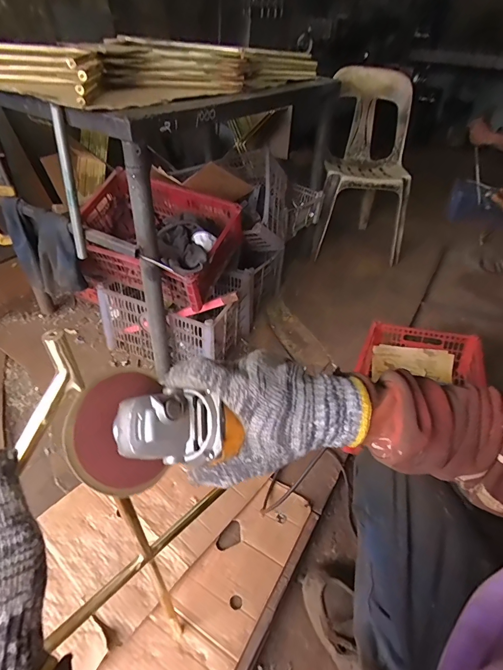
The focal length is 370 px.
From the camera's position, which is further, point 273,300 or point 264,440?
point 273,300

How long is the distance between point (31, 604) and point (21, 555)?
0.04 metres

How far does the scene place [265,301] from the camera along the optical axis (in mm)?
1347

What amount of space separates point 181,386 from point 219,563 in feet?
1.95

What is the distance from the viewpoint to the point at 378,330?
1.13 m

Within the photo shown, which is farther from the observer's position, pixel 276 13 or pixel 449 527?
pixel 276 13

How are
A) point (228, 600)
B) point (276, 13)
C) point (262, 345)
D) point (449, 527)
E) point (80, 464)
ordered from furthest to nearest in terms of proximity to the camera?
point (276, 13), point (262, 345), point (228, 600), point (449, 527), point (80, 464)

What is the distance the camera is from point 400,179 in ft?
4.64

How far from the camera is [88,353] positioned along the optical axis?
1177 mm

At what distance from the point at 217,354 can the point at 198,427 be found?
824 millimetres

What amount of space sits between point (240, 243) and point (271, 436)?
91.3cm

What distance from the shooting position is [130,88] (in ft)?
2.82

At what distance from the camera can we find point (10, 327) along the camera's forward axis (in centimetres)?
124.4

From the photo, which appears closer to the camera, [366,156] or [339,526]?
[339,526]

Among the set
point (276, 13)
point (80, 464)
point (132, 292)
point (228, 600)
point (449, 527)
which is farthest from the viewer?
point (276, 13)

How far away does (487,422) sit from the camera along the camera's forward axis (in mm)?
331

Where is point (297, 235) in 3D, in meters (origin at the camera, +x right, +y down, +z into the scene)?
(0.175, -0.378, 1.399)

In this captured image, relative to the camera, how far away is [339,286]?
1551mm

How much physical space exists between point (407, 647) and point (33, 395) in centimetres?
103.5

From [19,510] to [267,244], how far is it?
3.406ft

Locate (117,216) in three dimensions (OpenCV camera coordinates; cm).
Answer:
(-39.7, -35.0, 108.6)

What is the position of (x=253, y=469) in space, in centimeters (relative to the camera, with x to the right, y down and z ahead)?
(0.1, 11.5, 31.2)

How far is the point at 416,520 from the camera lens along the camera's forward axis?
0.48m
